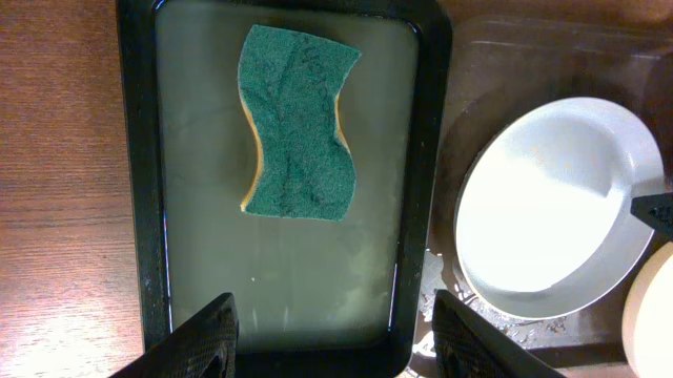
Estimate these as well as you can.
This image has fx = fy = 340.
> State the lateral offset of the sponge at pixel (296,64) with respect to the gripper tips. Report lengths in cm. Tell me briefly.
Probably 2.4 cm to the left.
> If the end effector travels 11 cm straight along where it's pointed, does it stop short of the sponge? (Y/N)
Y
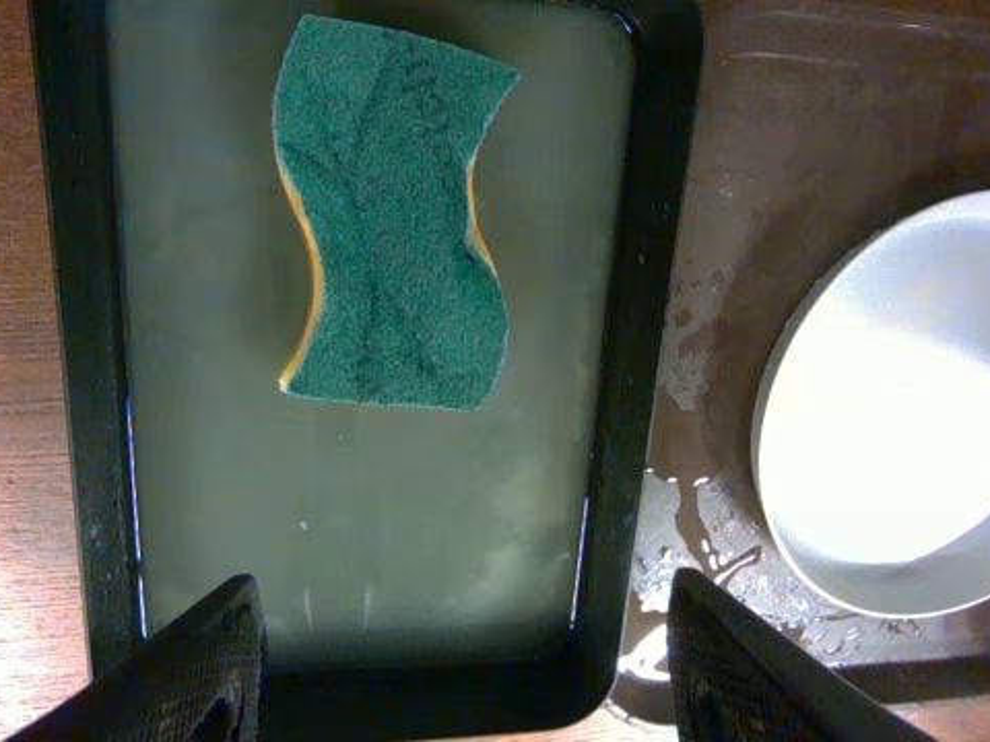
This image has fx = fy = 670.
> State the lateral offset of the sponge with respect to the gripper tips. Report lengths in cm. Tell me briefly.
Probably 2.4 cm to the left.
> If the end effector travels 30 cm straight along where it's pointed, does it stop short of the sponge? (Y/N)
N
